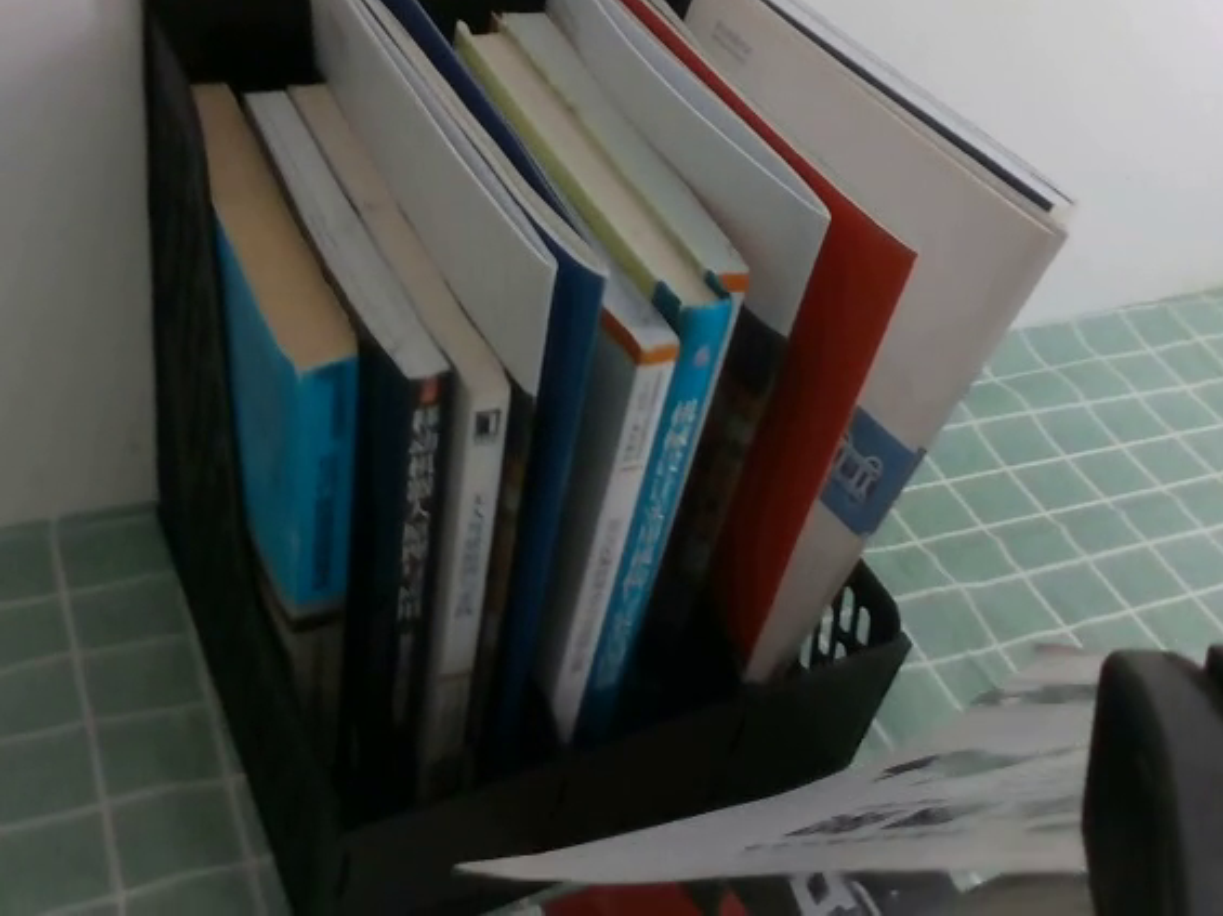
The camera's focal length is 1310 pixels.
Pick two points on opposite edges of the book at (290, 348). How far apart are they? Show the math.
Physical size ≈ 15.6 cm
Edge pixels: (267, 161), (323, 610)
Size in pixels = √((323 - 267)² + (610 - 161)²) = 452 px
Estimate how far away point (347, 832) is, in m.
0.429
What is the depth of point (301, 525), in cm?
42.7
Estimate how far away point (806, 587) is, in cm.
53.4
